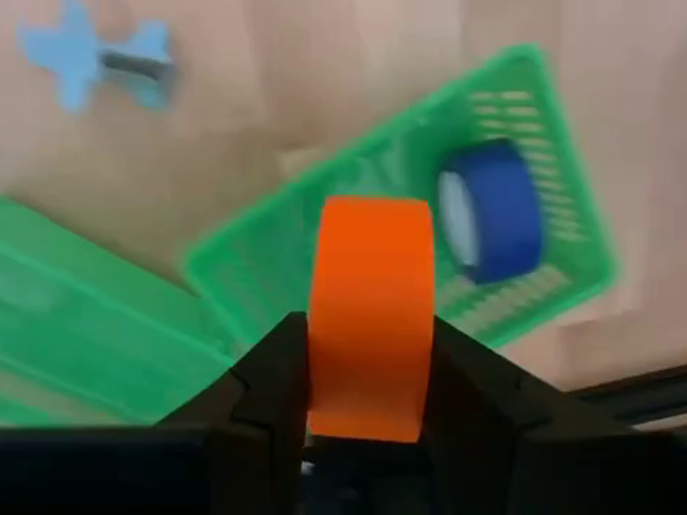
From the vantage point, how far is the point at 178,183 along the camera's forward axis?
21.7 centimetres

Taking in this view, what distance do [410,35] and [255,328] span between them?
14.5cm

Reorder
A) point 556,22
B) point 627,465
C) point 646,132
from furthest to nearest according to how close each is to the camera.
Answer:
point 646,132, point 556,22, point 627,465

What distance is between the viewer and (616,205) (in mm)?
254

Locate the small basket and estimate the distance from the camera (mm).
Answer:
(580, 236), 203 mm

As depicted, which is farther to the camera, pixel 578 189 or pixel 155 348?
pixel 155 348

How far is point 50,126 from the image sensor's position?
19.9 cm

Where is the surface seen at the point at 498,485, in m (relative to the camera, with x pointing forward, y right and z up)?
(0.066, 0.022, -0.032)

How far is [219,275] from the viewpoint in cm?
19.0

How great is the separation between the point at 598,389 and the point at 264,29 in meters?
0.290

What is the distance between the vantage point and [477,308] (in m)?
0.224

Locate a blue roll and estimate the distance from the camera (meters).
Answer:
(491,208), 0.186 meters

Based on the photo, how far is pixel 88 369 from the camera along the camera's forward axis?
24.8 cm

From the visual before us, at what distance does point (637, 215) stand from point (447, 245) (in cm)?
11.4

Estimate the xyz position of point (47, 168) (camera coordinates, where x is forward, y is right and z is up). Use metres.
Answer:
(0.205, -0.135, 0.041)

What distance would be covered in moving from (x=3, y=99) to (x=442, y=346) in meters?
0.213

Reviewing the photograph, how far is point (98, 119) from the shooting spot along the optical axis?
0.200 meters

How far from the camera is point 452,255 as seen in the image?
0.228 meters

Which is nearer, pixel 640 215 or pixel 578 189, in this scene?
pixel 578 189
